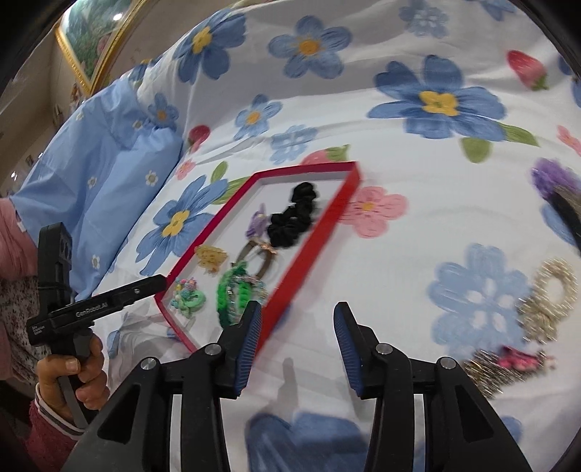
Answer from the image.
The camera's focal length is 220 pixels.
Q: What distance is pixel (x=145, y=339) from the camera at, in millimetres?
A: 222 millimetres
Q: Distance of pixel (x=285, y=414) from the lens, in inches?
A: 4.7 inches
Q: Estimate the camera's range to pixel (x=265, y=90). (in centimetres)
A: 44.7 centimetres
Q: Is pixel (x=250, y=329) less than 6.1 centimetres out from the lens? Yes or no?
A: No
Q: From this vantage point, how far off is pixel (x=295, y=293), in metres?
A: 0.212 metres
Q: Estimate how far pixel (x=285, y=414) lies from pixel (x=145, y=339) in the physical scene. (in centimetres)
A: 21.1 centimetres
